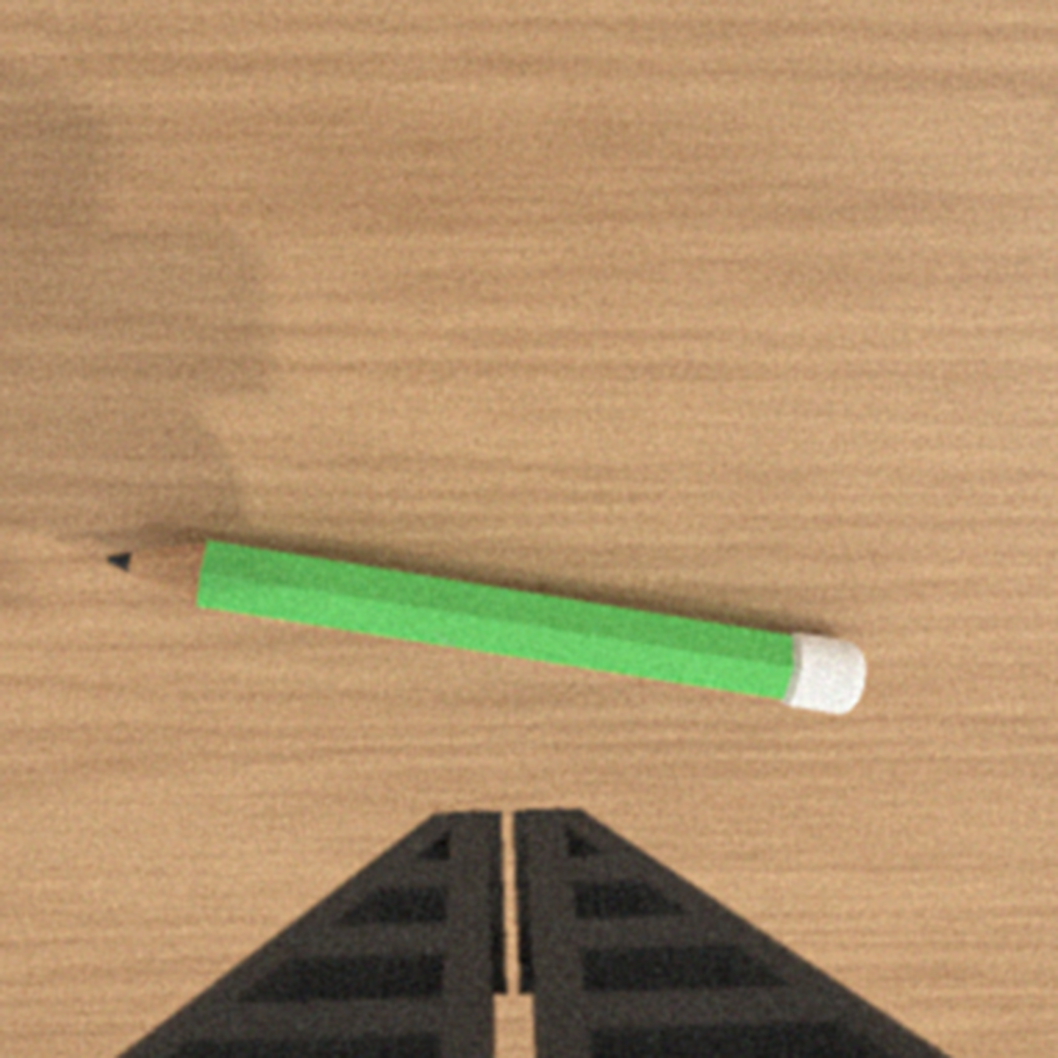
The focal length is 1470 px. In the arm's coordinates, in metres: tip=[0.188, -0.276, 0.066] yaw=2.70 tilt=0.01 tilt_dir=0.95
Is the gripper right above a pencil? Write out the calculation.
Pencil: pixel (506, 623)
Where the gripper would land: (502, 649)
Offset right in the image ≈ 0.001 m
Offset up in the image ≈ 0.004 m
Image right, in the arm's axes = (cos(yaw), sin(yaw)) = (cos(2.70), sin(2.70)) = (-0.904, 0.427)
Image up, in the arm's axes = (-sin(yaw), cos(yaw)) = (-0.427, -0.904)
Move = offset right × image right + offset up × image up = 0.001 × (-0.904, 0.427) + 0.004 × (-0.427, -0.904) = (-0.003, -0.003) m
New position = tip + move = (0.188, -0.276) + (-0.003, -0.003) = (0.185, -0.279) m
Distance to move = √((-0.003)² + (-0.003)²) = 0.004 m
Lined up (within 0.02 m)? 0.004 < 0.02, so yes
